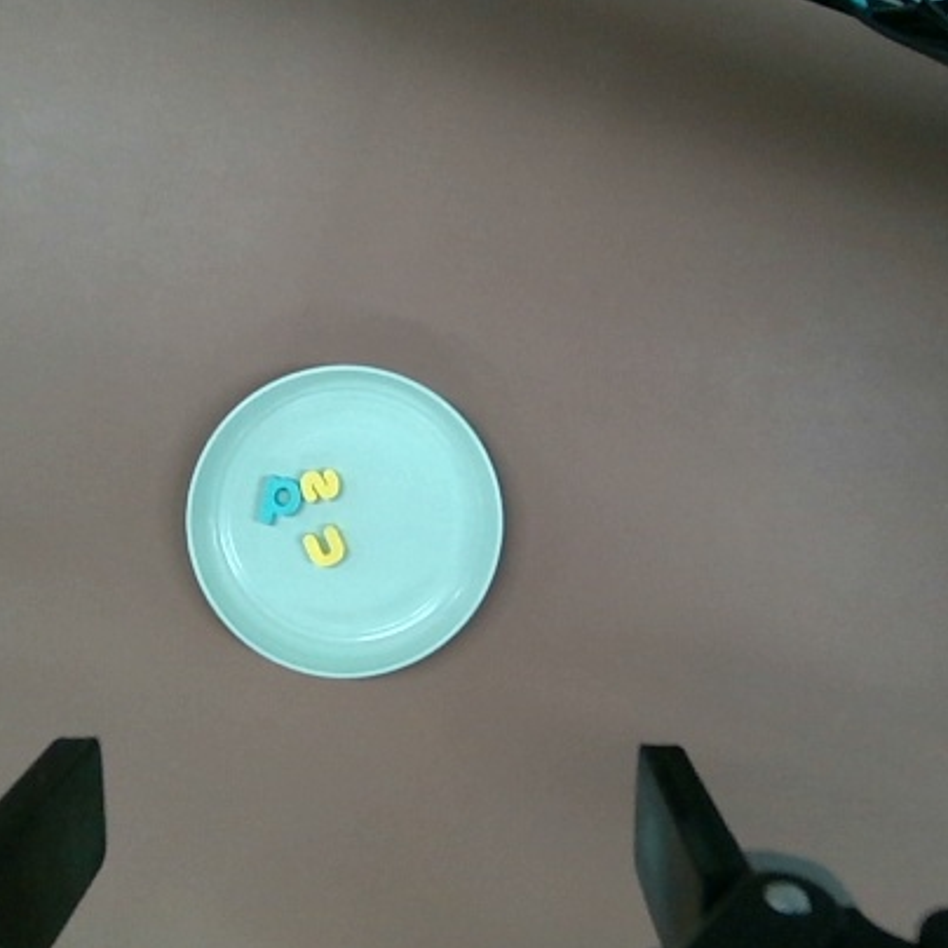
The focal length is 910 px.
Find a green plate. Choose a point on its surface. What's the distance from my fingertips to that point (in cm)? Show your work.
Where the fingertips would meet: pixel (377, 763), depth ≈ 16.4 cm
Green plate: pixel (383, 608), depth ≈ 59.4 cm
Ahead = object depth - fingertip depth = 59.4 - 16.4 = 43.0 cm
Right of the fingertips ≈ -2.4 cm
Down from the fingertips ≈ 5.5 cm
Total distance = sqrt(ahead^2 + right^2 + down^2) = sqrt(43.0^2 + (-2.4)^2 + 5.5^2) = 43.4 cm
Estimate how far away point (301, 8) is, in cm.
57.5
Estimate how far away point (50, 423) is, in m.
0.589
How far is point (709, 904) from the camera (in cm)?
11.2
